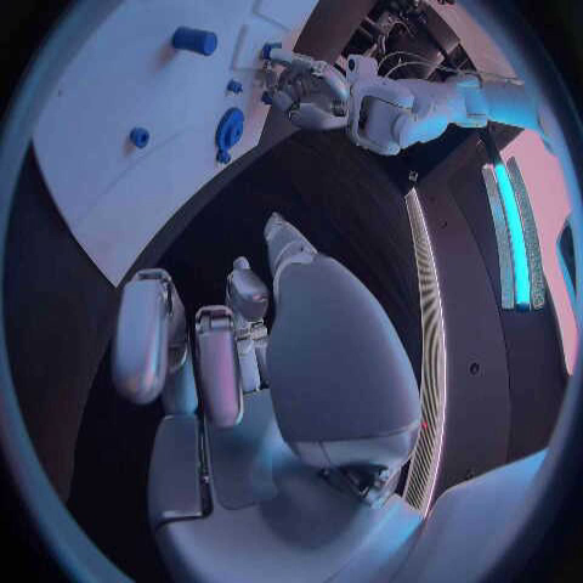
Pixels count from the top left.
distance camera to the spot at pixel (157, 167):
13.1 cm
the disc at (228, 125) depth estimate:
19.0 cm
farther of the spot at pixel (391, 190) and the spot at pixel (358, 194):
The spot at pixel (391, 190)
